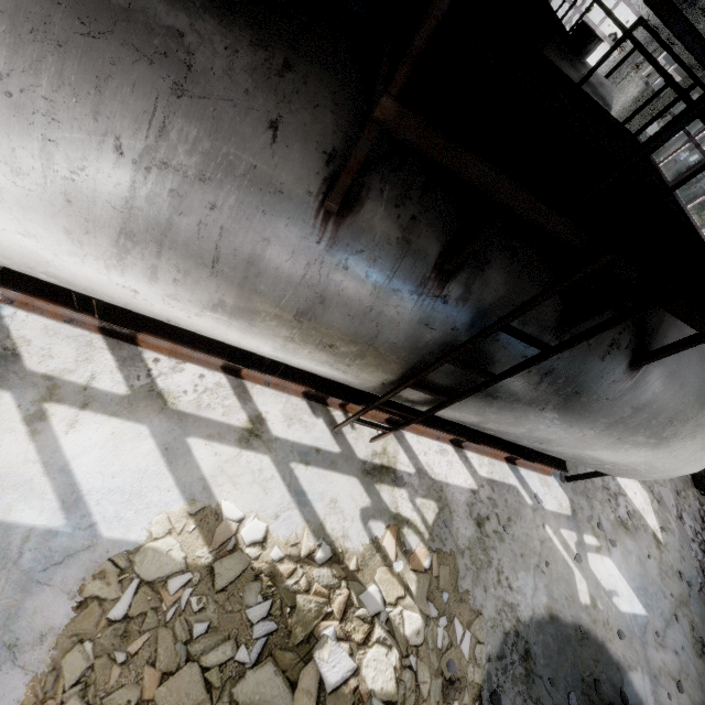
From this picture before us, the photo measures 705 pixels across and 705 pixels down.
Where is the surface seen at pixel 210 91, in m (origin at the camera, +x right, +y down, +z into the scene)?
(-0.87, -1.60, 2.17)

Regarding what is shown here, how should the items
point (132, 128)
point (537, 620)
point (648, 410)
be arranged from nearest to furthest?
point (132, 128)
point (648, 410)
point (537, 620)

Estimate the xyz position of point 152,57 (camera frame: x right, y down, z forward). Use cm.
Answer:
(-116, -172, 205)

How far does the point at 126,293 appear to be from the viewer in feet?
9.89

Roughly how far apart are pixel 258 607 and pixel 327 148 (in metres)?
4.20

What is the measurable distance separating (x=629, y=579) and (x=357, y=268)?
821 cm

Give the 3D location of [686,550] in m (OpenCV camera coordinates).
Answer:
(7.57, 4.48, 7.98)

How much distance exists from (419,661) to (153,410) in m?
4.12

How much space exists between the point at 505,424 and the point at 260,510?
316 cm

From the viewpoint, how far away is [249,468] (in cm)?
440

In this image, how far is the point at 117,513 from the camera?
11.9 feet

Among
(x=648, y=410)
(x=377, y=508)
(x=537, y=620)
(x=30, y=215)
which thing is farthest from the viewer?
(x=537, y=620)

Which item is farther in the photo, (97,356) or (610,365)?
(97,356)

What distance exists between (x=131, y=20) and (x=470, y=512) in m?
6.58

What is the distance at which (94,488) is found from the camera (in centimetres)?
362

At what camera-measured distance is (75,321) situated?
13.8 ft

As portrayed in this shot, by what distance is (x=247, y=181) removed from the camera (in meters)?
2.37

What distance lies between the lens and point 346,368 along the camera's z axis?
12.0ft

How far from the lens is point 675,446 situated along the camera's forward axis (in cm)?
455

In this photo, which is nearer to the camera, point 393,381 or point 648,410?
point 393,381

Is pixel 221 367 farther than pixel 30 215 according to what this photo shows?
Yes

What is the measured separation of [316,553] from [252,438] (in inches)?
63.3

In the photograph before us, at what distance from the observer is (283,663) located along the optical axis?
326 centimetres
